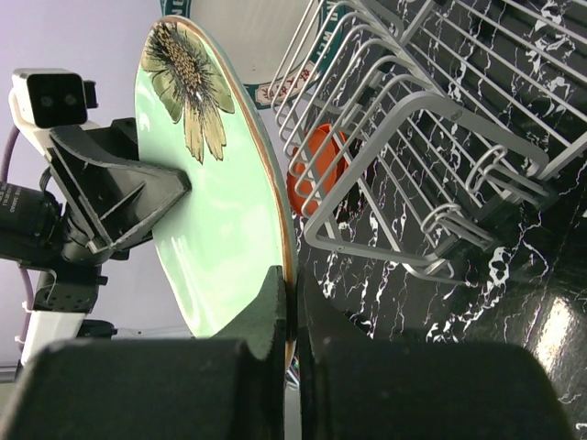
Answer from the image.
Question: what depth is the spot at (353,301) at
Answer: Around 598 mm.

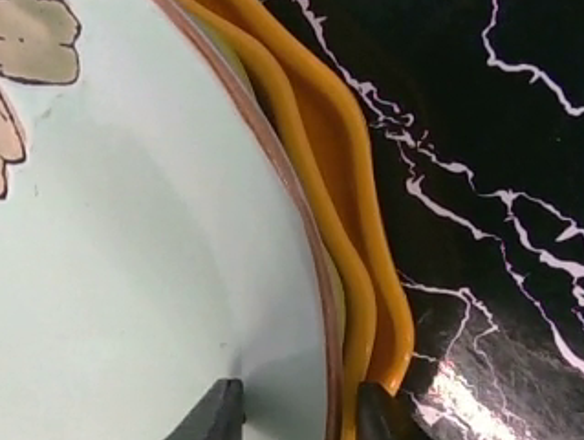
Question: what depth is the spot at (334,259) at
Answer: Around 140 mm.

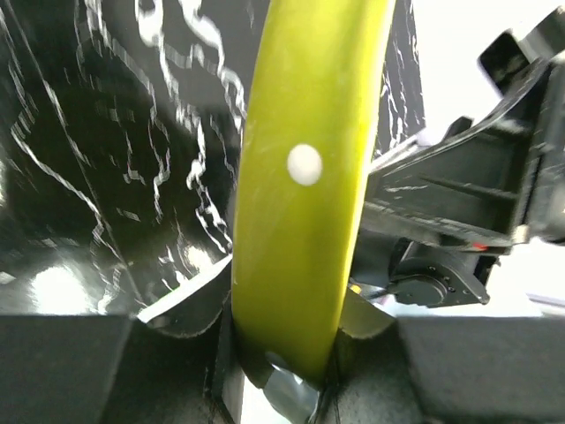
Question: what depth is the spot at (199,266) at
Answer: Around 272 mm.

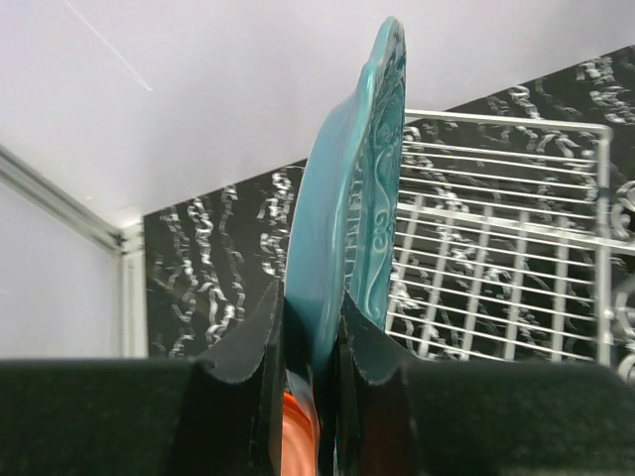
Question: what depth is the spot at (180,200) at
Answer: Around 718 mm.

